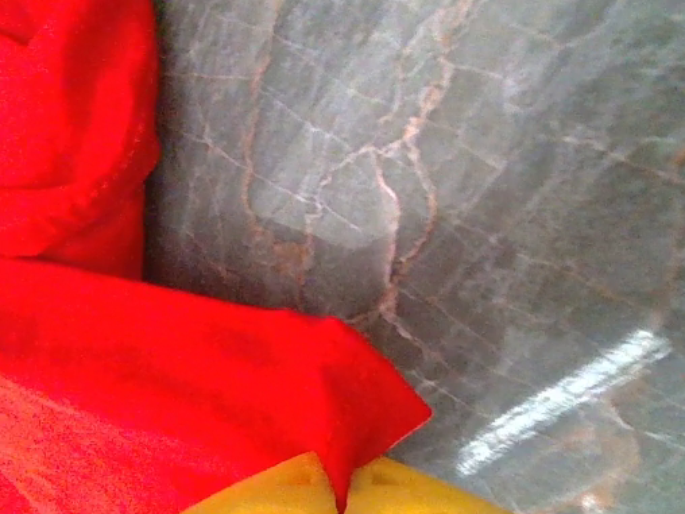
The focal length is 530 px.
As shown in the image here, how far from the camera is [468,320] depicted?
0.385ft

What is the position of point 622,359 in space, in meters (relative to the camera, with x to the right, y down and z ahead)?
(0.057, 0.021, 0.105)

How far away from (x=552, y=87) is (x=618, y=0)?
1.6cm

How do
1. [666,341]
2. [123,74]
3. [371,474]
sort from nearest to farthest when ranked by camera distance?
[371,474]
[666,341]
[123,74]

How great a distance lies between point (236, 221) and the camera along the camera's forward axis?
0.14 meters

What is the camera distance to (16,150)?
0.12 metres

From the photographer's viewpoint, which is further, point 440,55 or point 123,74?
point 123,74

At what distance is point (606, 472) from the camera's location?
11.5 cm

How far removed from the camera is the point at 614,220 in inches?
3.83

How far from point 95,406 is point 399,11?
0.350 feet

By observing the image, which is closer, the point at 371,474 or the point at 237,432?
the point at 371,474

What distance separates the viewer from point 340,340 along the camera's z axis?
12.2 centimetres

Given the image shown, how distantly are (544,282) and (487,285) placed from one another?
0.01m

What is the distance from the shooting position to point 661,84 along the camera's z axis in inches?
3.44

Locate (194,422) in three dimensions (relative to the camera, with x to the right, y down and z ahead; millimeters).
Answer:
(-33, 37, 116)

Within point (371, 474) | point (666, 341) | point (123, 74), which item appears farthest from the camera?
point (123, 74)

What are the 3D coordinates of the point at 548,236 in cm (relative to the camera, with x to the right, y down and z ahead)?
(4.0, -0.4, 10.4)

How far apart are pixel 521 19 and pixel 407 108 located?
26 millimetres

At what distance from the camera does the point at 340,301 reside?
0.431ft

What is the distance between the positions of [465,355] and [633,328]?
0.115 ft

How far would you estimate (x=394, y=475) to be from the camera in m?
0.08

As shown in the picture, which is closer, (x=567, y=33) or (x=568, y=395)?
(x=567, y=33)

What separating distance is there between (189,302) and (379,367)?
0.05 m
